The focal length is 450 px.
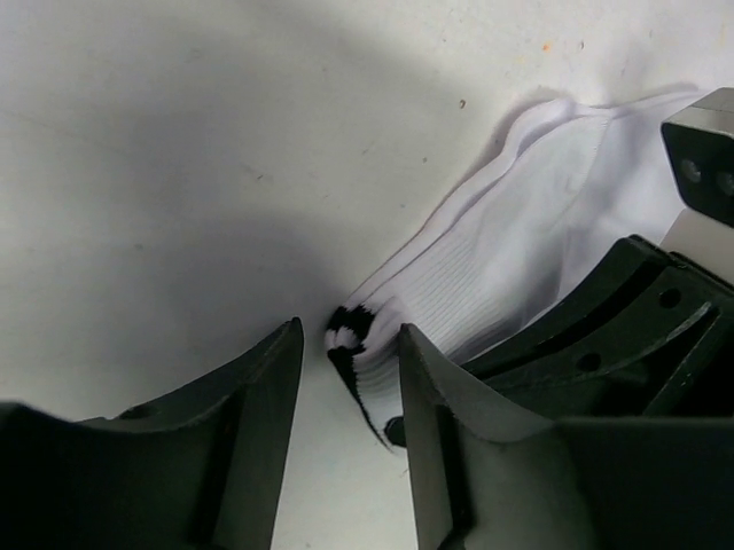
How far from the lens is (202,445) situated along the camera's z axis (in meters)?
0.062

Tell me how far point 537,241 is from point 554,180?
2.9 centimetres

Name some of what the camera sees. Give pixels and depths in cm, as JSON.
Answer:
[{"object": "white sock", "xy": [516, 252], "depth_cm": 20.6}]

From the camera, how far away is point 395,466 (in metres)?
0.225

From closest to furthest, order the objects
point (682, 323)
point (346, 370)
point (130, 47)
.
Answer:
1. point (130, 47)
2. point (682, 323)
3. point (346, 370)

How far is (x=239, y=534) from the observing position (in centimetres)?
8.2

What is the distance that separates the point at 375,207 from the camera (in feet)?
0.490

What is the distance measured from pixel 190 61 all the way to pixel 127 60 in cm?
1.3

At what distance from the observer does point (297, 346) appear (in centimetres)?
13.9

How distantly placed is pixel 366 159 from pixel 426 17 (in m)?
0.044

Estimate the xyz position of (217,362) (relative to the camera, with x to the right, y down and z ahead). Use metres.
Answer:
(-0.046, 0.026, 0.140)

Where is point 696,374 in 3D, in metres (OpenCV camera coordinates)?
(0.109, 0.032, 0.146)

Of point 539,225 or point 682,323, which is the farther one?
point 539,225

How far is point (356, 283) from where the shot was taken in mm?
159

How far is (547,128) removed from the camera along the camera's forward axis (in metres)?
0.182

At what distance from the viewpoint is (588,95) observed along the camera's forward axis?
0.616 feet

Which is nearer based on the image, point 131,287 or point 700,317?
point 131,287
